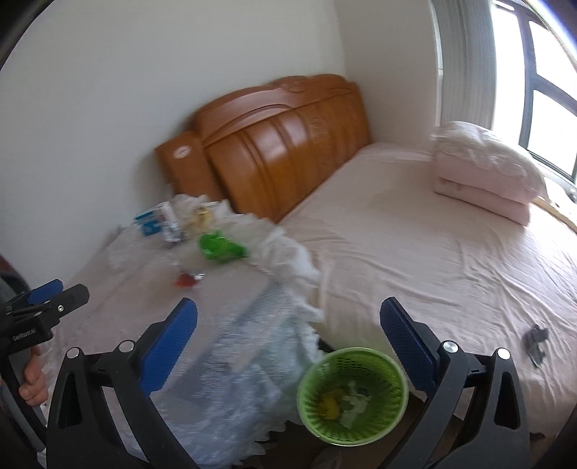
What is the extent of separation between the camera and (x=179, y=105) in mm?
634

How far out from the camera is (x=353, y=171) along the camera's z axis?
4.023 ft

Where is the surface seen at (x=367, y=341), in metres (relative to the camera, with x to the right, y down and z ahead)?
(0.224, 0.291, 0.552)

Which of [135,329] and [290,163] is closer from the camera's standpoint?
[135,329]

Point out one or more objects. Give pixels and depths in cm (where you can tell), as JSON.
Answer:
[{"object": "wooden headboard", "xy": [274, 144], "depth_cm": 86.8}, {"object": "green mesh bin", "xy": [352, 395]}, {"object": "red wrapper", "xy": [185, 280], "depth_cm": 37.0}, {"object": "pink bed", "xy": [433, 253], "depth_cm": 70.8}, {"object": "green wrapper", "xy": [219, 247], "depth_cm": 39.8}, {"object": "blue-white box", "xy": [156, 221], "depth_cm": 52.6}]

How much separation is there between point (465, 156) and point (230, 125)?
40.72 inches

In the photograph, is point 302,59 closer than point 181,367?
No

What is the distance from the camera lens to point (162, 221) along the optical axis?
52.9 cm

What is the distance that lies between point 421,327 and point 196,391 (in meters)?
0.342

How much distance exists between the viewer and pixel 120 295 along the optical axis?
388 mm

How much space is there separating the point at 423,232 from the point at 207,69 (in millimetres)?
1089

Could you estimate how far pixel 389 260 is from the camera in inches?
28.71

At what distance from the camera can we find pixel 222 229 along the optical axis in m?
0.486

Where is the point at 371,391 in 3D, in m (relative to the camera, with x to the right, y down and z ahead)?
(0.274, 0.504, 0.565)

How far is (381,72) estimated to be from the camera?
1188mm

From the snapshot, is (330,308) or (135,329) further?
(330,308)

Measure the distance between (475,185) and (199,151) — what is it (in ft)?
3.965

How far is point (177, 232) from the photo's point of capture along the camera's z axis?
470 millimetres
